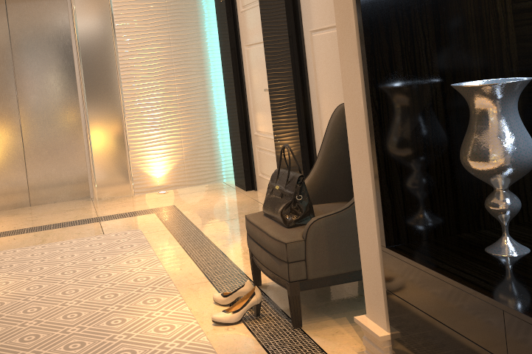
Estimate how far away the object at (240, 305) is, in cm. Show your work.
Opposite edges: (214, 322), (260, 290)
Physical size ≈ 24.3 cm
Size in the image = √((260 − 214)² + (322 − 290)²) = 56 px
Focal length ≈ 650 px
Distance from the camera = focal length × physical size ÷ size in the image = 650 × 24.3 ÷ 56 = 282.1 cm
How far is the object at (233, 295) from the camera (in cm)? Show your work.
Opposite edges: (214, 302), (254, 286)
Physical size ≈ 20.0 cm
Size in the image = √((254 − 214)² + (302 − 286)²) = 43 px
Distance from the camera = focal length × physical size ÷ size in the image = 650 × 20.0 ÷ 43 = 302.3 cm
